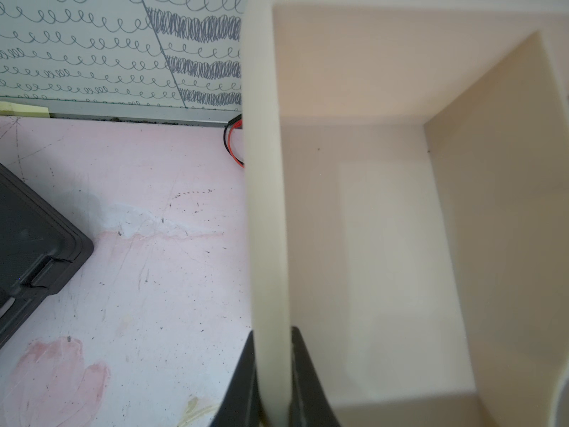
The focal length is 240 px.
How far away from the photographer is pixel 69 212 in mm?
309

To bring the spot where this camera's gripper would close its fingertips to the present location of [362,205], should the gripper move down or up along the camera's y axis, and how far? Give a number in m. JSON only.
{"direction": "up", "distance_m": 0.054}

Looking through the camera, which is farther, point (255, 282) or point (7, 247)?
point (7, 247)

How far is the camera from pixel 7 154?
31.3 cm

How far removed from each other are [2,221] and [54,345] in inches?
5.80

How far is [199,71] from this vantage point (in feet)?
1.01

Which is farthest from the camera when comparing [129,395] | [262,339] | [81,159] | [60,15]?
[81,159]

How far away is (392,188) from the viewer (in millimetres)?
166

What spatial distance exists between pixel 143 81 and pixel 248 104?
34.0cm

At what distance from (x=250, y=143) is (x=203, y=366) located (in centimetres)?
31.0

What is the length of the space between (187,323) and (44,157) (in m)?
0.29

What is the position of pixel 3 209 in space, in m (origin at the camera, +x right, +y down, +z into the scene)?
(-0.303, -0.004, 0.244)

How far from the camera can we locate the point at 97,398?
274 millimetres

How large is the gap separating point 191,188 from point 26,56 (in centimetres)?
24.8

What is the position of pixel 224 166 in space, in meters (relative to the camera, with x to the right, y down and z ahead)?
(-0.089, -0.065, 0.351)

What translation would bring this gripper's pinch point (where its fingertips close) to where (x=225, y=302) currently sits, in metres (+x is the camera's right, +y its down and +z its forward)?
(-0.073, 0.060, 0.217)

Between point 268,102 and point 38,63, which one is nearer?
point 268,102

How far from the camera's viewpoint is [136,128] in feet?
1.13

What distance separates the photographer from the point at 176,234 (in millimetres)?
322

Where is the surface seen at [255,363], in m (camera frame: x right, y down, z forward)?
(-0.009, 0.043, 0.073)

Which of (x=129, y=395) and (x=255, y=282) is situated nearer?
(x=255, y=282)

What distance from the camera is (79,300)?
0.955 ft

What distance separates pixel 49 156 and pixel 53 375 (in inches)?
10.42

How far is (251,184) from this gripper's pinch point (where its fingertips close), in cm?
6.2

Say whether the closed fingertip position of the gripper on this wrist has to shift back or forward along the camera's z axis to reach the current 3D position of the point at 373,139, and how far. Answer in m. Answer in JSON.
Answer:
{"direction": "forward", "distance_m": 0.072}

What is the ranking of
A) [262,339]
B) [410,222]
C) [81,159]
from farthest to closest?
[81,159] > [410,222] > [262,339]

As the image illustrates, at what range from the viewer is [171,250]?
317mm
